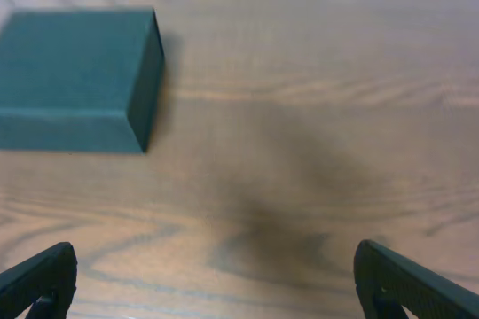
Break down the path from the hand to the blue Eclipse gum box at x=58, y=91 into its three gripper-frame parts. Answer in a sentence.
For the jaws to reach the blue Eclipse gum box, they need to travel 16.4 centimeters left, 0.9 centimeters up and 23.5 centimeters forward.

